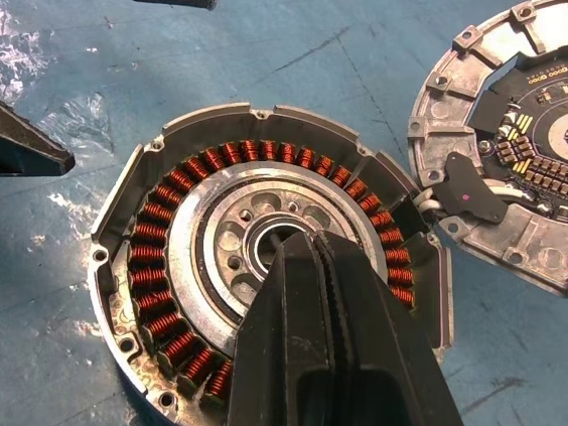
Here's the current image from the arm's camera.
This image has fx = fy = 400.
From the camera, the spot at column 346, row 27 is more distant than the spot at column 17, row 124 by 0.141 meters.
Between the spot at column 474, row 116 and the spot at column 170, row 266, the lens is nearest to the spot at column 170, row 266.
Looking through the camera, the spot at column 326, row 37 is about 0.210 meters away.
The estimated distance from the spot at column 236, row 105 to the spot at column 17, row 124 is 0.058 meters.
